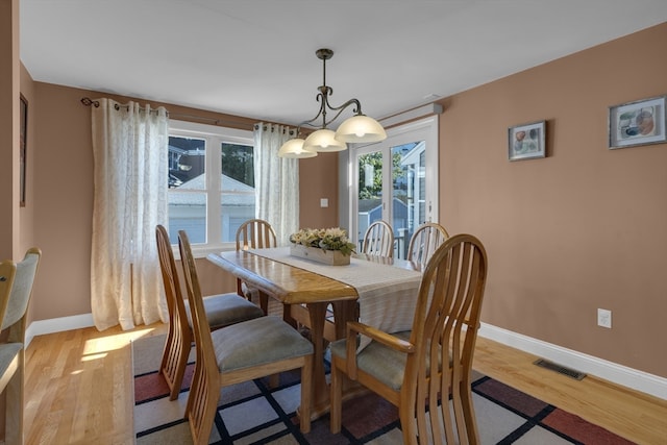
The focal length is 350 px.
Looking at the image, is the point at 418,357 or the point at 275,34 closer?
the point at 418,357

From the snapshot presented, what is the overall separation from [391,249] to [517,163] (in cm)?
120

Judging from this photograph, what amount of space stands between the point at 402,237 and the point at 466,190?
96 centimetres

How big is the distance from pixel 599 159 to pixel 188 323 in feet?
8.90

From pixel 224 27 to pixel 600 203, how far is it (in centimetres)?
260

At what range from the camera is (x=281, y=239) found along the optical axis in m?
4.00

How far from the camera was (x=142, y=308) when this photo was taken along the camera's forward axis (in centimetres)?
321

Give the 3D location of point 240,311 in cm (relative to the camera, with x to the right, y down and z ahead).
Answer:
(-58, 55, 216)

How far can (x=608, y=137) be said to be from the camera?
2229mm

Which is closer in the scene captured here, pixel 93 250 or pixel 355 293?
pixel 355 293

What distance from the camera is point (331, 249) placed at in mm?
2088

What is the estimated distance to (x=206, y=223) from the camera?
3.79 m

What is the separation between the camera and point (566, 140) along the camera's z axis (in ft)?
8.01

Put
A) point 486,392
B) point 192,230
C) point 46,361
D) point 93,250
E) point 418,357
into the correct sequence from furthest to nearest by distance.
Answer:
point 192,230
point 93,250
point 46,361
point 486,392
point 418,357

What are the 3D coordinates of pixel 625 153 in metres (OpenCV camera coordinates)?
(1.81, -0.42, 2.16)

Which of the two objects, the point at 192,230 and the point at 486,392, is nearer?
the point at 486,392

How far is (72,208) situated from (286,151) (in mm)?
2038

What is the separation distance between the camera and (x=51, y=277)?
2.99m

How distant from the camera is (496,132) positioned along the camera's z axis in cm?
288

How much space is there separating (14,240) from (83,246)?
1803mm

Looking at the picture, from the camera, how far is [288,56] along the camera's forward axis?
95.8 inches

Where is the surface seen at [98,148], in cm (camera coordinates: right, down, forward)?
(-206, -65, 305)

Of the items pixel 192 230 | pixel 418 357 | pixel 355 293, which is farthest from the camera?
pixel 192 230
